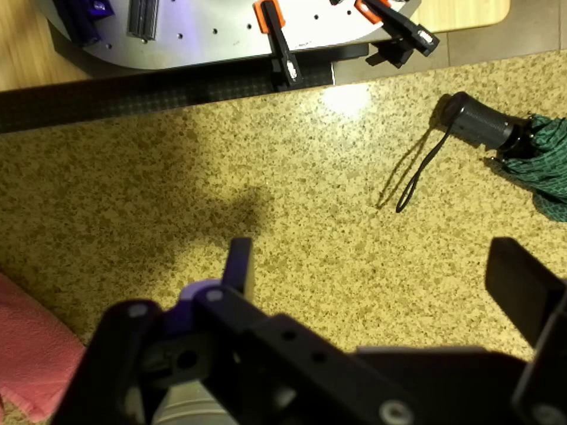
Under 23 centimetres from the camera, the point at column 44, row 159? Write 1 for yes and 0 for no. 0
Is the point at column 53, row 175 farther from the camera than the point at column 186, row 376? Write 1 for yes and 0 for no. 1
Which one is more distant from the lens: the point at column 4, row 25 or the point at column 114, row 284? I'd go with the point at column 4, row 25.
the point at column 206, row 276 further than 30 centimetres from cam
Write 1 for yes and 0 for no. 1
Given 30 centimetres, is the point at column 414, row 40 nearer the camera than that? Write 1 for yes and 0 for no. 0
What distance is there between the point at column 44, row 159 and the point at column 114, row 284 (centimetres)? I'd say 13.2 centimetres.
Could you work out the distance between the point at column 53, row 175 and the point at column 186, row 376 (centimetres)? 34.5 centimetres or so.
